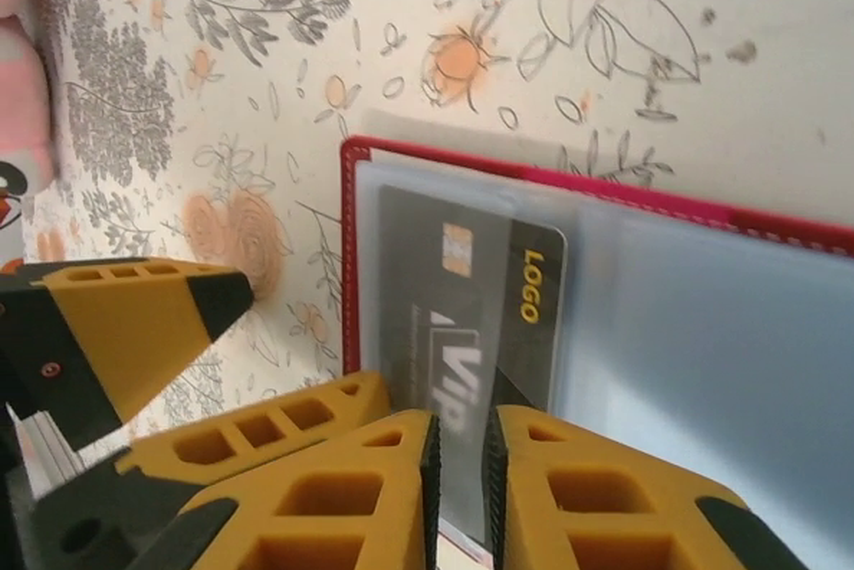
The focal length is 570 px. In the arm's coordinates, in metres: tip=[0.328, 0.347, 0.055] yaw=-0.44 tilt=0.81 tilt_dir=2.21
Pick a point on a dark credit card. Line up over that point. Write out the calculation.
Dark credit card: at (475, 305)
Where the gripper would land: (570, 383)
Error right in the picture ≈ -0.022 m
Error up in the picture ≈ 0.014 m
Picture right, in the arm's axes = (cos(yaw), sin(yaw)) = (cos(-0.44), sin(-0.44)) = (0.905, -0.426)
Picture up, in the arm's axes = (-sin(yaw), cos(yaw)) = (0.426, 0.905)
Move = error right * picture right + error up * picture up = -0.022 * (0.905, -0.426) + 0.014 * (0.426, 0.905) = (-0.014, 0.022) m
Target = tip + move = (0.328, 0.347) + (-0.014, 0.022) = (0.314, 0.369) m
Distance to move = sqrt((-0.014)^2 + 0.022^2) = 0.026 m
Lined up before moving (within 0.02 m)? 0.026 >= 0.02, so no
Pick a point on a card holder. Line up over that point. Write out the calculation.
Card holder: at (746, 320)
Where the gripper would land: (570, 383)
Error right in the picture ≈ 0.031 m
Error up in the picture ≈ 0.018 m
Picture right, in the arm's axes = (cos(yaw), sin(yaw)) = (cos(-0.44), sin(-0.44)) = (0.905, -0.426)
Picture up, in the arm's axes = (-sin(yaw), cos(yaw)) = (0.426, 0.905)
Move = error right * picture right + error up * picture up = 0.031 * (0.905, -0.426) + 0.018 * (0.426, 0.905) = (0.036, 0.003) m
Target = tip + move = (0.328, 0.347) + (0.036, 0.003) = (0.364, 0.350) m
Distance to move = sqrt(0.036^2 + 0.003^2) = 0.036 m
Lined up before moving (within 0.02 m)? 0.036 >= 0.02, so no
